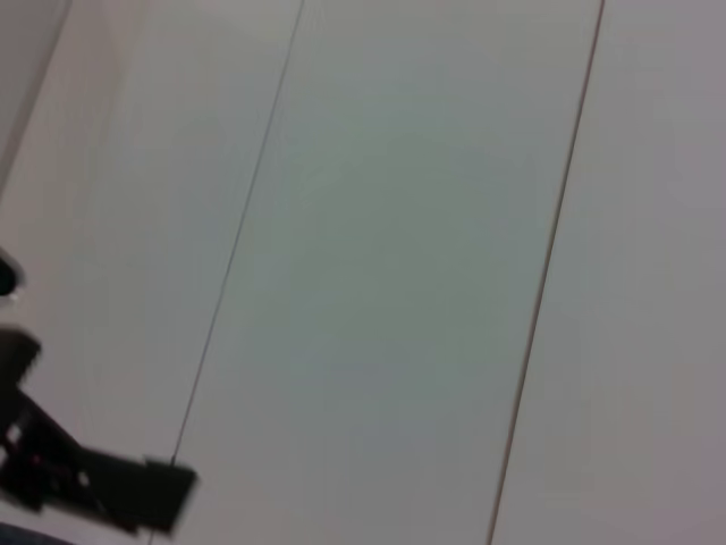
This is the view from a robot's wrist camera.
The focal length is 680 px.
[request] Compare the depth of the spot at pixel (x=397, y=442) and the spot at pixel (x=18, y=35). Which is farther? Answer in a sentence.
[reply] The spot at pixel (x=18, y=35) is the more distant one.
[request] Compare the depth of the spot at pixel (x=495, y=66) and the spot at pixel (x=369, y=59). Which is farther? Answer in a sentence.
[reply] The spot at pixel (x=369, y=59) is the more distant one.
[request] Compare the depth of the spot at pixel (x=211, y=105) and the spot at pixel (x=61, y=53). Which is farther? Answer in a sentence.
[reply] The spot at pixel (x=61, y=53) is the more distant one.
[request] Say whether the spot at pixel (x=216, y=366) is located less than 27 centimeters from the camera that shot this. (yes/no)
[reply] no
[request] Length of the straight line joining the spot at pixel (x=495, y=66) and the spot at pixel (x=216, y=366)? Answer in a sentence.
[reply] I'd say 38.0 centimeters.
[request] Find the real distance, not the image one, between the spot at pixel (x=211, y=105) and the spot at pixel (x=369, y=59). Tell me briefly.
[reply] 23.6 centimeters
